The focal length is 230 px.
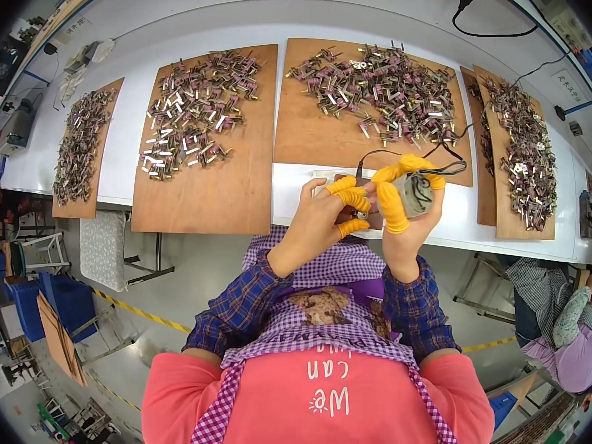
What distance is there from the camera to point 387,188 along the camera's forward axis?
0.581 ft

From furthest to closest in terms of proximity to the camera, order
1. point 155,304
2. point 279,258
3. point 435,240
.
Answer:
point 155,304 → point 435,240 → point 279,258

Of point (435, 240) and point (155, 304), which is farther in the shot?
point (155, 304)

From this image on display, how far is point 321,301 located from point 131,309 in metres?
1.568

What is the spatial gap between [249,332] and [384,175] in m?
0.308

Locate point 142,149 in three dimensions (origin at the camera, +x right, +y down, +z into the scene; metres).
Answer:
(-0.327, -0.156, 0.387)

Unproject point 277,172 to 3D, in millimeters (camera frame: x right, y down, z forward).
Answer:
(-32, -85, 383)

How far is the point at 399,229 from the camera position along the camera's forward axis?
0.193 m

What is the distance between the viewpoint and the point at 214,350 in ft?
0.890

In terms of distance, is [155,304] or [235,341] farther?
[155,304]

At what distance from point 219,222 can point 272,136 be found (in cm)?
17.6

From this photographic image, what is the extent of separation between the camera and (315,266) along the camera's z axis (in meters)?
0.439

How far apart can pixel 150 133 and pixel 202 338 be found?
40.6cm

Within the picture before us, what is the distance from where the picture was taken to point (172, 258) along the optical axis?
1200 mm

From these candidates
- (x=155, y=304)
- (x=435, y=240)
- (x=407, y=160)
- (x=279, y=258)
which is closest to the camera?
(x=407, y=160)

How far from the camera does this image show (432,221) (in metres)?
0.195

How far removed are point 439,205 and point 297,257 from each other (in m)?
0.187

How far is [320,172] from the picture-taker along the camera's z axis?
0.373 metres

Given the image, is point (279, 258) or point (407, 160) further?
point (279, 258)

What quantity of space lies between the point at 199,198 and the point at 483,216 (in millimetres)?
563

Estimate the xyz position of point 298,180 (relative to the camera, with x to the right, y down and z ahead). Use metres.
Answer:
(0.005, -0.070, 0.381)

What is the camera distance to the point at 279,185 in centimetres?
38.4

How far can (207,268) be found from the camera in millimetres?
1286
